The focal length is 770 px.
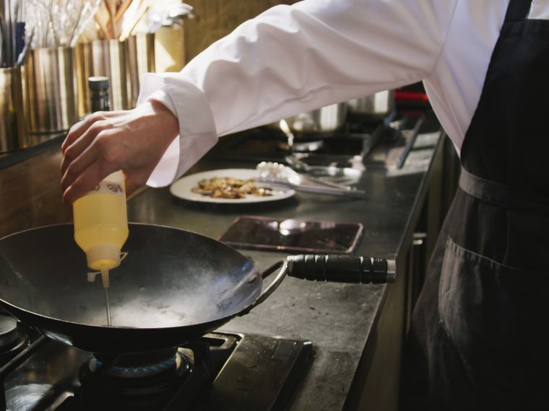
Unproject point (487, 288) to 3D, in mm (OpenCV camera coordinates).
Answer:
(348, 136, 1279)

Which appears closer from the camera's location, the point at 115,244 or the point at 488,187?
the point at 115,244

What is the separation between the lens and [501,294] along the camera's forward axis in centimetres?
126

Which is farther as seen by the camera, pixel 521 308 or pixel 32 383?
pixel 521 308

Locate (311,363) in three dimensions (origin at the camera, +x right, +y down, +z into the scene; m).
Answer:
(0.05, 0.22, 1.06)

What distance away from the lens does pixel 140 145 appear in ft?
3.31

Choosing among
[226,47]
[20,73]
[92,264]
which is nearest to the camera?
[92,264]

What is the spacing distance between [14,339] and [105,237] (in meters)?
0.24

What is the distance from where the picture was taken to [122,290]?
1125mm

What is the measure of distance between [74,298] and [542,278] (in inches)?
28.2

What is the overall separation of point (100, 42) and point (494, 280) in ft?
3.16

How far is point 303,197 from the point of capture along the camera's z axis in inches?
76.1

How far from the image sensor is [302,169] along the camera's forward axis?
2.20m

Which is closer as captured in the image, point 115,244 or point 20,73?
point 115,244

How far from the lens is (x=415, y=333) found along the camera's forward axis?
152 centimetres

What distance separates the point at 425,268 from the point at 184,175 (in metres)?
0.84

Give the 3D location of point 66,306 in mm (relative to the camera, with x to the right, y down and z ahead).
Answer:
(-294, 142, 1084)

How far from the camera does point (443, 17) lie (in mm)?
1197

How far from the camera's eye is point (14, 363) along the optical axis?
0.88m

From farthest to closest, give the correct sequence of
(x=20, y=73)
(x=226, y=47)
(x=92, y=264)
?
(x=20, y=73) → (x=226, y=47) → (x=92, y=264)

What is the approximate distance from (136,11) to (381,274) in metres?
1.04

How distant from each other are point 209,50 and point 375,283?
422 mm

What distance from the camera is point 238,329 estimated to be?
115cm
